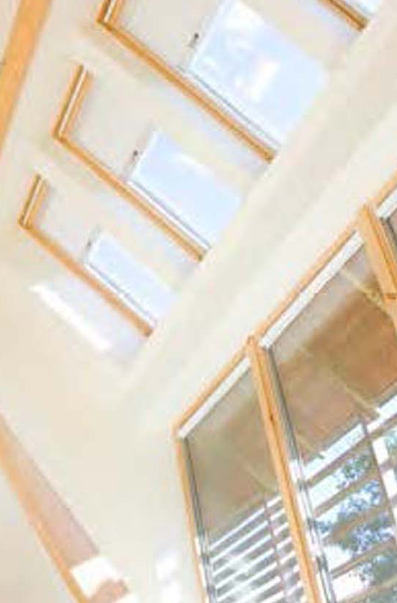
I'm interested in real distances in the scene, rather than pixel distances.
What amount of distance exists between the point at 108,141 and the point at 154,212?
444 millimetres

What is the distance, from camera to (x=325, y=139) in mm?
3204

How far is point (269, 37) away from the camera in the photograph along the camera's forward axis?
3.45 meters

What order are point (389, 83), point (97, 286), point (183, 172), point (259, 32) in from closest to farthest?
point (389, 83) < point (259, 32) < point (183, 172) < point (97, 286)

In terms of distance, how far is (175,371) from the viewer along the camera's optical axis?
4.60m

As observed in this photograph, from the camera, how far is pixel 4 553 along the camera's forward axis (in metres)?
2.67

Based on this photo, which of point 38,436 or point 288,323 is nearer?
point 288,323

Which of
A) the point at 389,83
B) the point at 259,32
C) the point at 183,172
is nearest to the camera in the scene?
the point at 389,83

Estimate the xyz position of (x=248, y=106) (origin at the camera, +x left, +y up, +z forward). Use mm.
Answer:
(-226, 881, 3680)

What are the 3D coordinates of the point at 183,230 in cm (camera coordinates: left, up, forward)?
(8, 37, 426)

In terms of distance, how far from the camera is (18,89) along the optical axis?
417 centimetres

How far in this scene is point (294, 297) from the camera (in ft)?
12.8

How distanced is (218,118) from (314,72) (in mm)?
529

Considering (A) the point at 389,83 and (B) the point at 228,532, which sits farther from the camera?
(B) the point at 228,532

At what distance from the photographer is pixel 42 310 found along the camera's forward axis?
551 cm

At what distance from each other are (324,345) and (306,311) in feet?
0.78

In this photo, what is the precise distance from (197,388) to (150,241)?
3.06ft

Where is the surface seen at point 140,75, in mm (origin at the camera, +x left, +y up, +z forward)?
(264, 1037, 3723)

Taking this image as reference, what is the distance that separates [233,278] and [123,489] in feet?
5.90

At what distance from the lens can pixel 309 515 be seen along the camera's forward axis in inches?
144

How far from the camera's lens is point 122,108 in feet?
13.5

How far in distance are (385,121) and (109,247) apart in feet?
7.59

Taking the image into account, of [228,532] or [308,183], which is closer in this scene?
[308,183]
